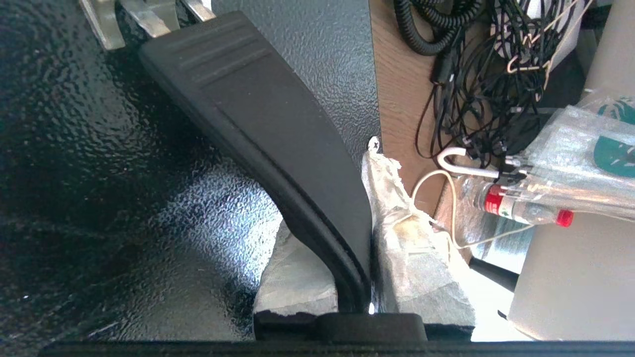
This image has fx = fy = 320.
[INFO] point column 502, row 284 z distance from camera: 89.0cm
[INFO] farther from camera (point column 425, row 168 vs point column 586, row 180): Point column 425, row 168
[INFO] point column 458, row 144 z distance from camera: 76.4cm
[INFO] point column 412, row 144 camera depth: 67.0cm
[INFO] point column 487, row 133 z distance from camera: 85.0cm
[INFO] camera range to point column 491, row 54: 76.0cm
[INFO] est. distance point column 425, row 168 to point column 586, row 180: 28.9cm
